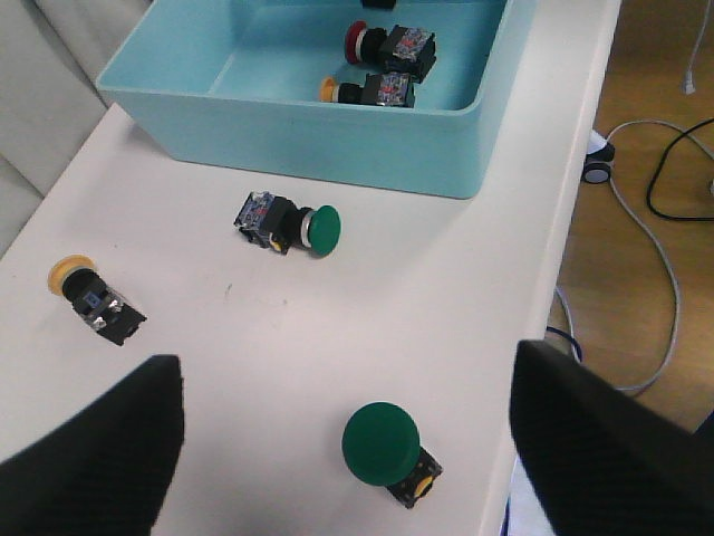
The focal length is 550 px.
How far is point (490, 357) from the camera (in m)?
0.346
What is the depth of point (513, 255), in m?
0.377
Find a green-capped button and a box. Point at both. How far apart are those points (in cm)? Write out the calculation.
Green-capped button: at (380, 438), depth ≈ 26.2 cm
Box: at (219, 77), depth ≈ 56.2 cm
Offset in the image plane ≈ 30.3 cm
Depth offset = 56.2 - 26.2 = 30.0 cm
Total distance = sqrt(offset in the image plane^2 + depth offset^2) = sqrt(30.3^2 + 30.0^2) = 42.6 cm
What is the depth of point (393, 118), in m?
0.344
